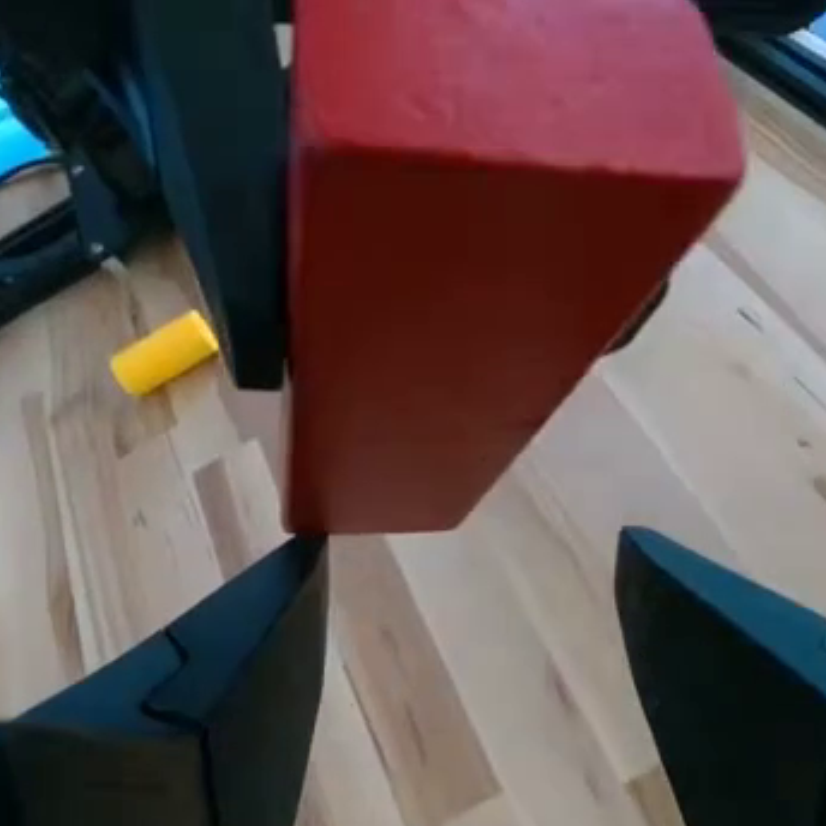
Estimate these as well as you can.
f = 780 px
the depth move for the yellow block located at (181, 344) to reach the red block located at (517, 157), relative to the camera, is closer
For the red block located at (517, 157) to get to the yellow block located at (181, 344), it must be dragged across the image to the left.
